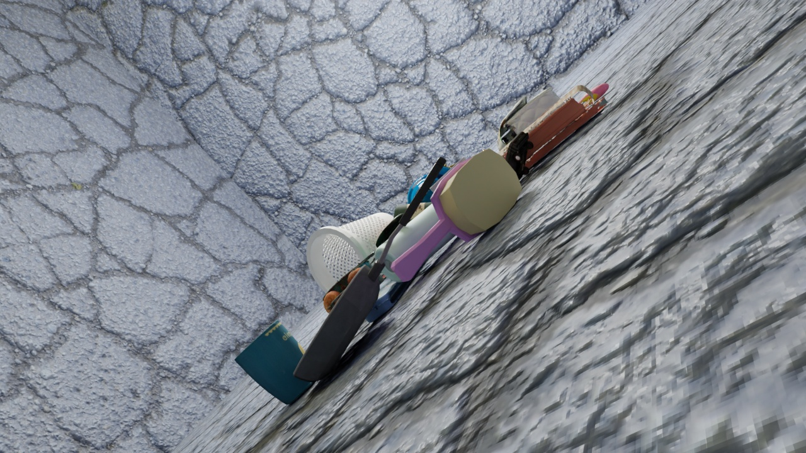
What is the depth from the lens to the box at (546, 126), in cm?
89.5
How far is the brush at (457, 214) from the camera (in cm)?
73.3
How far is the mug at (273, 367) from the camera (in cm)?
86.9
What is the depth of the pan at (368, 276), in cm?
77.1
